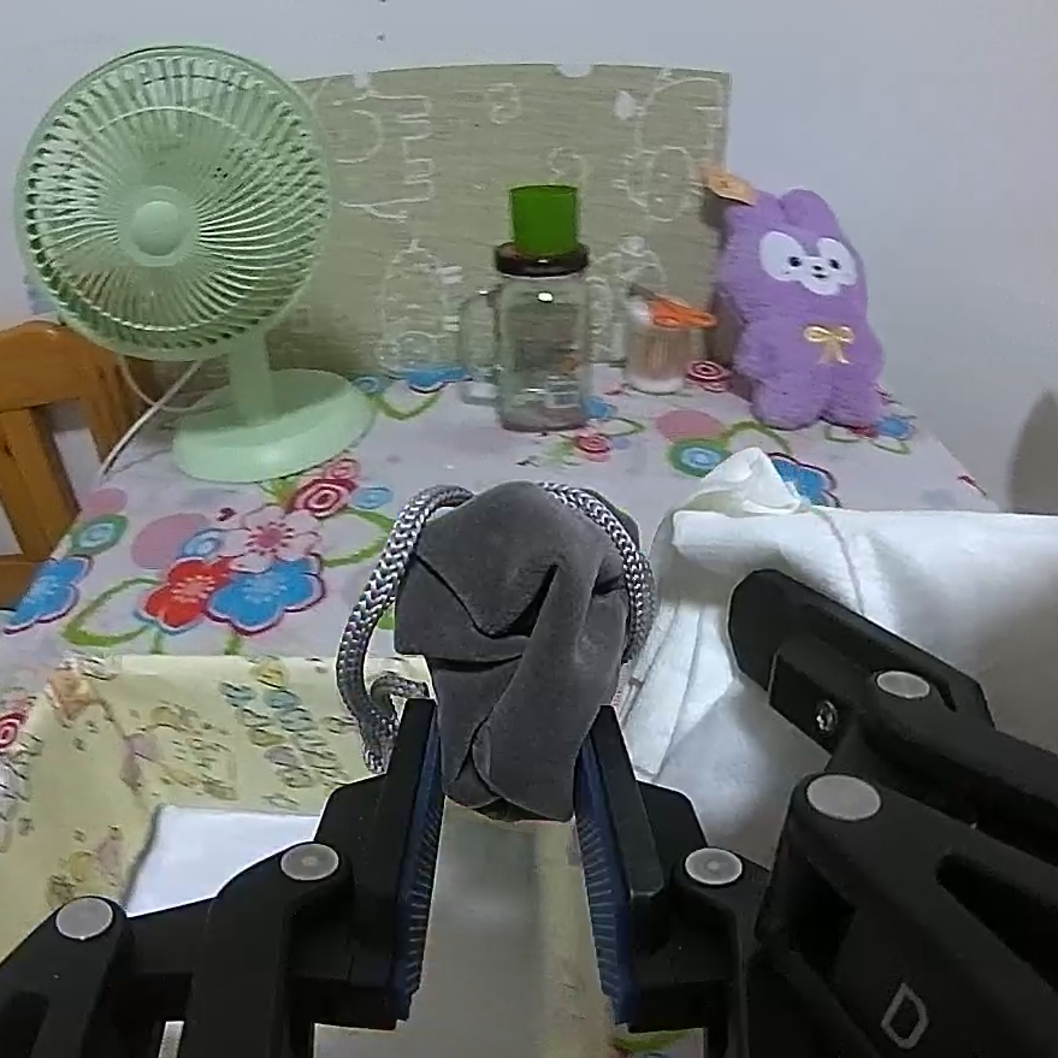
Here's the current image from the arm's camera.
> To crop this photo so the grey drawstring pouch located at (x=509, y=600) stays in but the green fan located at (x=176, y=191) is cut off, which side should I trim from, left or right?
Left.
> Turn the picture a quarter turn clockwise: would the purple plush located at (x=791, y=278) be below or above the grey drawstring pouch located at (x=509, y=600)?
Below.
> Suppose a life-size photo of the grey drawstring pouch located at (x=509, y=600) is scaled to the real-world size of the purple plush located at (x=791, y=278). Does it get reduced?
No.
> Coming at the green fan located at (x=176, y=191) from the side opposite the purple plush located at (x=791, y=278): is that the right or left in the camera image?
Left.
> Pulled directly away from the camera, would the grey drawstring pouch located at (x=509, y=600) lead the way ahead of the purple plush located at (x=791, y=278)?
No.
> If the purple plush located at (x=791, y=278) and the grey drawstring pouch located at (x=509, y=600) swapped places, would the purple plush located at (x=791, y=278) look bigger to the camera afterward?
Yes.
